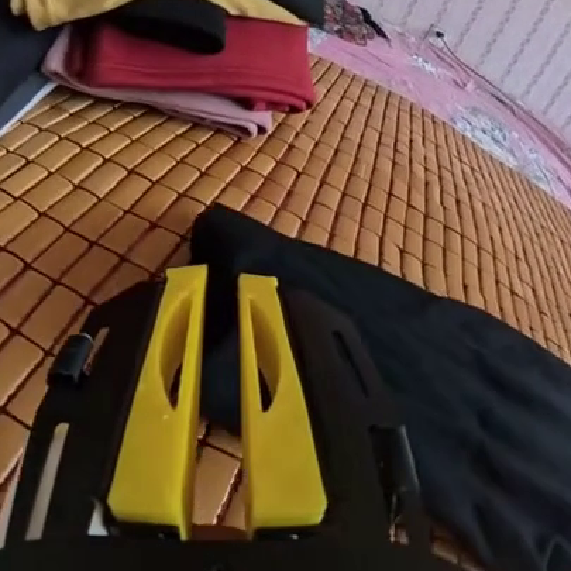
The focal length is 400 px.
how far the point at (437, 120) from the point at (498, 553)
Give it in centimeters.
approx. 87.3 cm
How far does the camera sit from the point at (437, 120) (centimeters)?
approx. 86.1 cm
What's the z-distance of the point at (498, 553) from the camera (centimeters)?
approx. 24.6 cm
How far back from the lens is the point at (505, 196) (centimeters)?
approx. 72.9 cm
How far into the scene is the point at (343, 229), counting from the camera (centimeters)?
approx. 42.6 cm
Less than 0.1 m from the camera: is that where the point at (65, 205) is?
no
